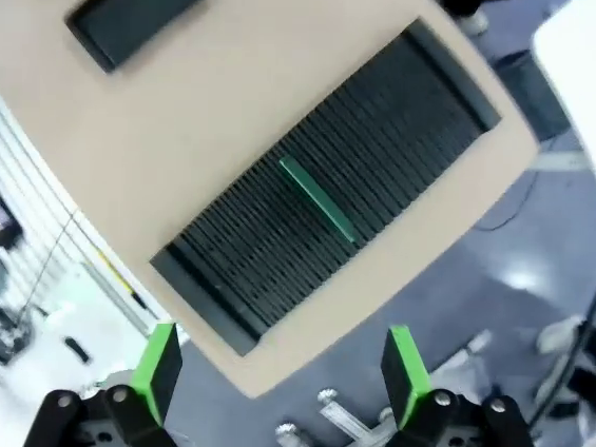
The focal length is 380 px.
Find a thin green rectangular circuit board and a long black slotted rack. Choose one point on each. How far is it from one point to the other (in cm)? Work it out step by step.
Thin green rectangular circuit board: at (318, 202), depth ≈ 46.0 cm
Long black slotted rack: at (418, 123), depth ≈ 46.5 cm
Offset across the image ≈ 17.5 cm
Depth offset = 46.5 - 46.0 = 0.5 cm
Straight-line distance = √(offset across the image² + depth offset²) = √(17.5² + 0.5²) = 17.5 cm
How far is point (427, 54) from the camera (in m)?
0.44
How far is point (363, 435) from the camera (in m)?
1.41
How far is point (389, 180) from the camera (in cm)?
47.4
